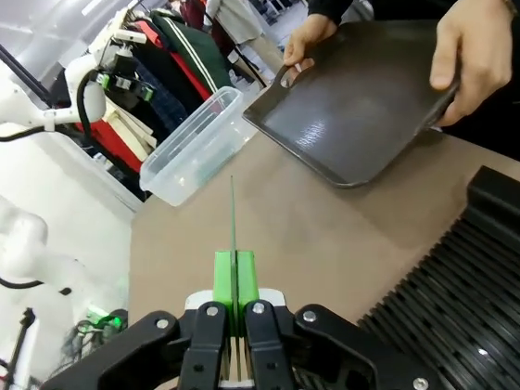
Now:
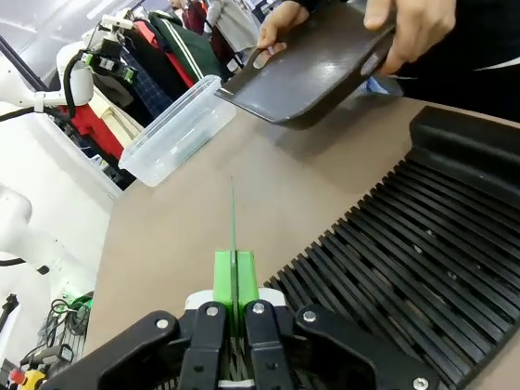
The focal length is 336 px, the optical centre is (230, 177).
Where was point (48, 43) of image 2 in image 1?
[44, 42]
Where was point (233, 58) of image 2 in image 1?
[233, 49]
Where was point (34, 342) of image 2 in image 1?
[58, 358]
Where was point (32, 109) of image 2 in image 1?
[43, 128]
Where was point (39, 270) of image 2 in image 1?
[61, 292]
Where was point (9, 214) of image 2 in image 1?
[26, 238]
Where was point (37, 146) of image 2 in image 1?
[42, 153]
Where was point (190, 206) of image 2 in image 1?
[224, 236]
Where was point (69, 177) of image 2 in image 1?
[76, 183]
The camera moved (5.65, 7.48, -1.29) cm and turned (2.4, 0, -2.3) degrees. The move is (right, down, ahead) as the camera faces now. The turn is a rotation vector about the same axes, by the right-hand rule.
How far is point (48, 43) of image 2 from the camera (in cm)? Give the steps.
Same point in image 1: (44, 42)
Lens distortion: too large to triangulate
Estimated depth ≈ 419.4 cm
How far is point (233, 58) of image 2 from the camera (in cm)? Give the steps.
Same point in image 1: (233, 49)
Lens distortion: too large to triangulate
Estimated depth ≈ 346.3 cm
